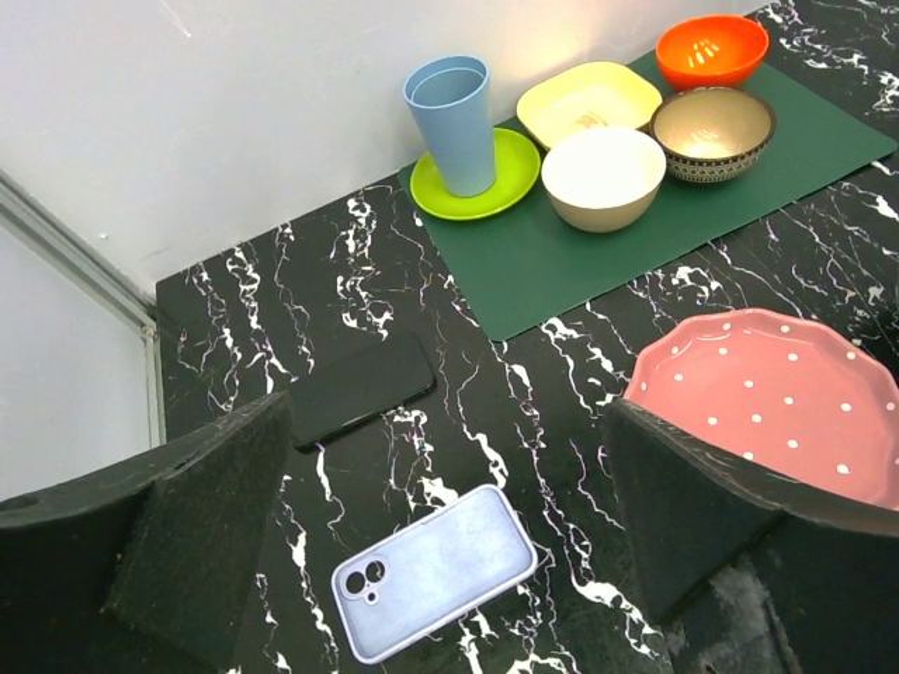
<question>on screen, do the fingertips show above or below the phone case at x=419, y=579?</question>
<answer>above</answer>
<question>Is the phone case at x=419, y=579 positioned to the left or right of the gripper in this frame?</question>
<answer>left</answer>
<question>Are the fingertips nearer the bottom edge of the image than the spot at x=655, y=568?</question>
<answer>no</answer>
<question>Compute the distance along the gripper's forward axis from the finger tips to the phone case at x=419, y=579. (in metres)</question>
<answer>0.049 metres</answer>
